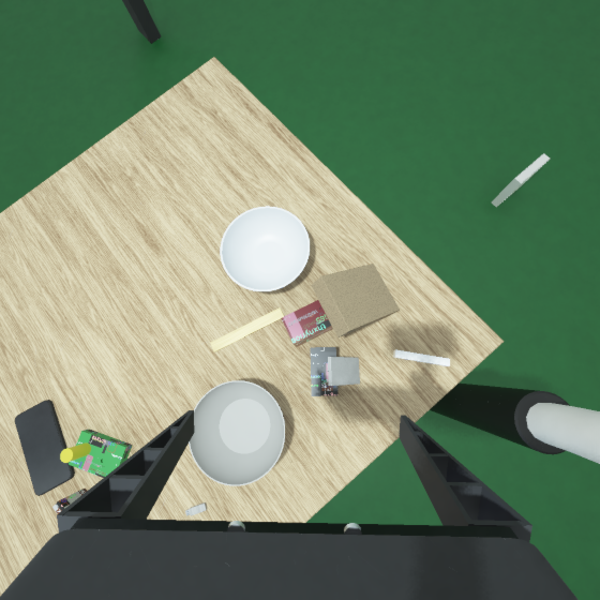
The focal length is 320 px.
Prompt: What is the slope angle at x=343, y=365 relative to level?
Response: 49 degrees.

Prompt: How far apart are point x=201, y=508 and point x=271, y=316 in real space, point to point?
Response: 13 inches.

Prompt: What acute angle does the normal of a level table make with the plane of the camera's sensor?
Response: 77 degrees.

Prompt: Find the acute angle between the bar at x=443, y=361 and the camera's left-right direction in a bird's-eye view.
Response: 10 degrees.

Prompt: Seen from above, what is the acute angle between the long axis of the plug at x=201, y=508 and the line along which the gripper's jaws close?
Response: 20 degrees.

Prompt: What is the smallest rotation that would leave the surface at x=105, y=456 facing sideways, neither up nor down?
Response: 88 degrees.

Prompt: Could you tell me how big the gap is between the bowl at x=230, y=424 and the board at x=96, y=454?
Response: 5 inches.

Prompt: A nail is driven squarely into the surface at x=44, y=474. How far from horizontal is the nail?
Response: 90 degrees.

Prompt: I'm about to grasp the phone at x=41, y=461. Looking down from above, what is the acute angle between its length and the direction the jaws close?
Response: 60 degrees.

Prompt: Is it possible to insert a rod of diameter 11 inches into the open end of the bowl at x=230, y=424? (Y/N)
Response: N.

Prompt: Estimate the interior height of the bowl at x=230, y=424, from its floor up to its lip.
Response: 2 inches.

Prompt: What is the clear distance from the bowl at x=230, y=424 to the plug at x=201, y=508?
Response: 3 inches.

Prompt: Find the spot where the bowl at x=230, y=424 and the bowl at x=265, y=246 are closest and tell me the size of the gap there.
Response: 6 inches.

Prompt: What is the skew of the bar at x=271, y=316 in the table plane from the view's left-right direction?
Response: 27 degrees.

